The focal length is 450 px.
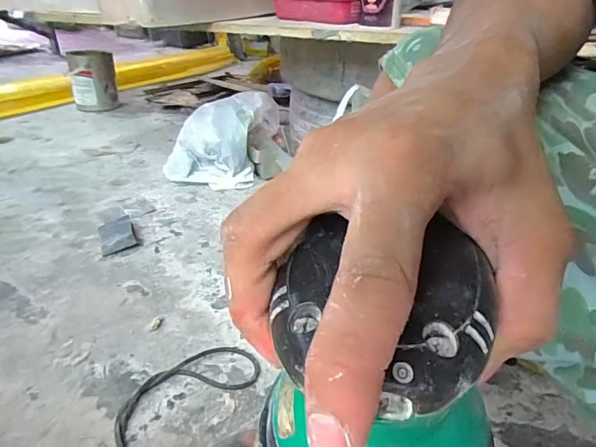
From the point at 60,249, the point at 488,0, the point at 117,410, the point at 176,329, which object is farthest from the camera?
the point at 60,249

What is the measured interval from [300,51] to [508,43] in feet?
3.313

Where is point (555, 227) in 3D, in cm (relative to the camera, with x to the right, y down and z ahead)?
(8.6, 0.1, 15.0)

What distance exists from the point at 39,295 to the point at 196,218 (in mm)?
355

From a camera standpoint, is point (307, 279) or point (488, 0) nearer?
point (307, 279)

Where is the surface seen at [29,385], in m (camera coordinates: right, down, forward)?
(-0.360, 0.217, 0.599)

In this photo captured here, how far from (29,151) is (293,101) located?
79.8 cm

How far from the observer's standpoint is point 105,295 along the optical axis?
0.759m

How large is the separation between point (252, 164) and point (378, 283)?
42.59 inches

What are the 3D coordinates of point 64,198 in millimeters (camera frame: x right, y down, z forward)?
(-555, -60, 1064)

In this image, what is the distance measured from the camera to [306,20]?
0.959 meters

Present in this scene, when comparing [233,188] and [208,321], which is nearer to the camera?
[208,321]

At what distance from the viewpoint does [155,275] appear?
81.8 cm

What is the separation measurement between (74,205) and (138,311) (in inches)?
17.20

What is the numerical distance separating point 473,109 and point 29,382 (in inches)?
26.36

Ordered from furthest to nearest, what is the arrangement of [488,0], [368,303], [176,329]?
[176,329]
[488,0]
[368,303]

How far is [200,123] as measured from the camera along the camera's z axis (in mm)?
1120

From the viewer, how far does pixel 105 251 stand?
86.0 cm

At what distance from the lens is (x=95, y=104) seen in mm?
1697

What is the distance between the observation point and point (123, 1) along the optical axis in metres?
0.844

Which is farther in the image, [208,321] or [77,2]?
[77,2]

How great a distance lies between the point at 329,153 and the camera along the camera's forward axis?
0.488 ft

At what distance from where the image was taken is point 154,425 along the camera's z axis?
551 mm
